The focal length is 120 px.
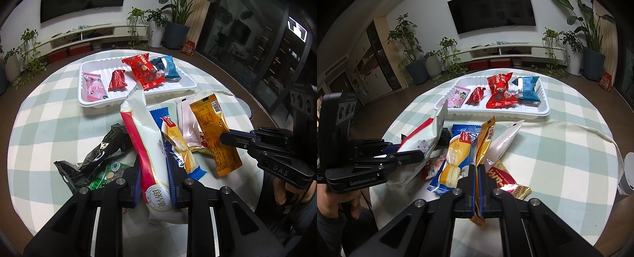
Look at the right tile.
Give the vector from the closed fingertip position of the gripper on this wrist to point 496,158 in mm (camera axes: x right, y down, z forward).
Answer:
(27, -8, 35)

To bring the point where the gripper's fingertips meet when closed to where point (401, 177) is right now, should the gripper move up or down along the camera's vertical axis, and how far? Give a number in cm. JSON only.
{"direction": "down", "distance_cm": 2.2}

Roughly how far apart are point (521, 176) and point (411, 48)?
2.646 meters

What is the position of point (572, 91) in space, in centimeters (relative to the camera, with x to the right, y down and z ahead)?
(29.3, -13.9, 26.2)

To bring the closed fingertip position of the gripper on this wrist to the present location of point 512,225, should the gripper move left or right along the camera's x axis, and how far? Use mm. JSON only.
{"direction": "right", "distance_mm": 18}

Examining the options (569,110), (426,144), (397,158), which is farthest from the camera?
(569,110)

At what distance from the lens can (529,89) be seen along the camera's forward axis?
241 mm

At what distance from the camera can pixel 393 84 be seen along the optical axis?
239.7cm

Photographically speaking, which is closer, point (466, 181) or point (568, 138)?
point (466, 181)

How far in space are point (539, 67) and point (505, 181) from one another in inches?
78.57

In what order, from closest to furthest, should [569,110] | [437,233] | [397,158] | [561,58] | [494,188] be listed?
[437,233] → [494,188] → [397,158] → [569,110] → [561,58]

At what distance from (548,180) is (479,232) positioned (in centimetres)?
11.9

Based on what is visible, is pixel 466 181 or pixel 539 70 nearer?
pixel 466 181

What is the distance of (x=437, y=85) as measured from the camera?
1839 mm

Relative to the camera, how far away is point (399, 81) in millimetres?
2250

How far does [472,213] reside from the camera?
6.4 cm

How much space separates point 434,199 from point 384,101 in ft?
11.049

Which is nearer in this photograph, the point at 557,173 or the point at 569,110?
the point at 557,173

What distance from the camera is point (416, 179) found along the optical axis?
0.198 m

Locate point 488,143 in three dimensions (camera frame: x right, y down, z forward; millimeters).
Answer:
(12, 7, 118)

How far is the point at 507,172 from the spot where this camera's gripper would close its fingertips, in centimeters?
5.2

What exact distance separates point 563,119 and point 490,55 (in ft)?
6.309

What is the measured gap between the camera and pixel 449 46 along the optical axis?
154.7 cm

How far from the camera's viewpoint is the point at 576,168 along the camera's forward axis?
13.7 cm

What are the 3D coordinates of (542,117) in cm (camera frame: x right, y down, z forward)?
(13.8, -4.0, 22.0)

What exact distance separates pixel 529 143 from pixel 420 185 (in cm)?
20.5

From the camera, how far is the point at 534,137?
0.650 ft
